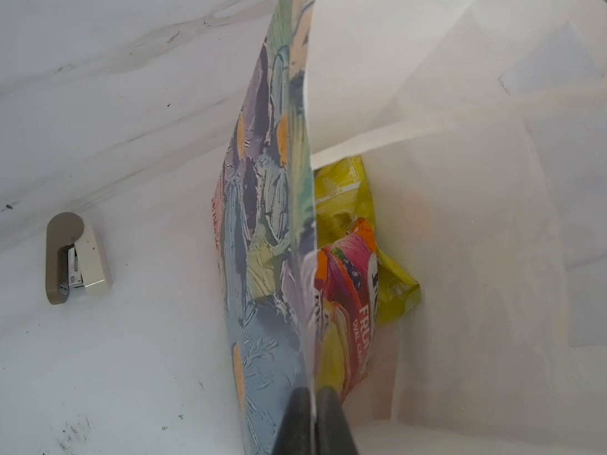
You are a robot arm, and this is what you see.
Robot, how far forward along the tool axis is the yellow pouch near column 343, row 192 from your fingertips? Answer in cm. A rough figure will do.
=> 21
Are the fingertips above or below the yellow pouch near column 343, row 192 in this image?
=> below
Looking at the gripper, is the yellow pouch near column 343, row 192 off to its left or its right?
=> right
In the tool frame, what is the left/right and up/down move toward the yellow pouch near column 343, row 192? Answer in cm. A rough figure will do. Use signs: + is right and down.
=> 3, 5
